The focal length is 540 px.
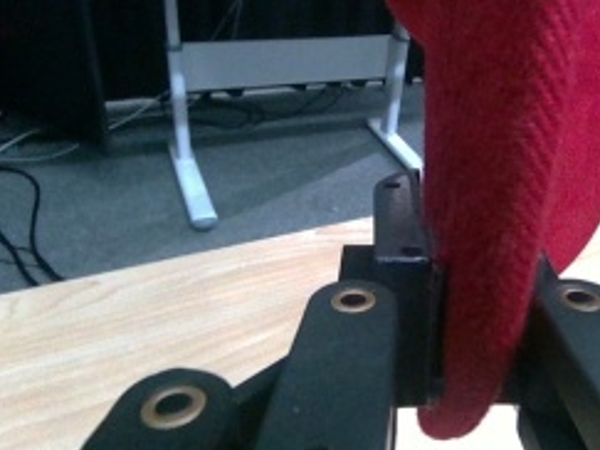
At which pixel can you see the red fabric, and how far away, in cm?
[529,87], 5.9 cm

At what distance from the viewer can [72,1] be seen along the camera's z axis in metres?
1.35

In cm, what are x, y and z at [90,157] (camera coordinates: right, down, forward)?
(-65.6, -22.0, 182.3)

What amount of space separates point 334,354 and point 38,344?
1.346ft

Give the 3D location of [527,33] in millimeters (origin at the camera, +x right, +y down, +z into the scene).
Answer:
(26, -22, 57)

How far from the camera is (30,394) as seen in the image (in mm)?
389

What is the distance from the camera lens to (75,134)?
5.342 feet

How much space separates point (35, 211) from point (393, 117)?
1.16 m

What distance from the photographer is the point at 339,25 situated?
1955mm

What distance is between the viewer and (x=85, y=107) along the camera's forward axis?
1.54 m

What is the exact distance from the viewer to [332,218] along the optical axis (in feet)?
5.20

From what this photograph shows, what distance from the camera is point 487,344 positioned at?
7.6 cm

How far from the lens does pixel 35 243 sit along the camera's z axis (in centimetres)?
146.4

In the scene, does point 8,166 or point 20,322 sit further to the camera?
point 8,166

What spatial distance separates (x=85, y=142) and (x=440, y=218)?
5.497 feet

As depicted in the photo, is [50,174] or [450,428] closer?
[450,428]

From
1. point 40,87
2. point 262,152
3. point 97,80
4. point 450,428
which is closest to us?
point 450,428

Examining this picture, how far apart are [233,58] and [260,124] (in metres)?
0.42
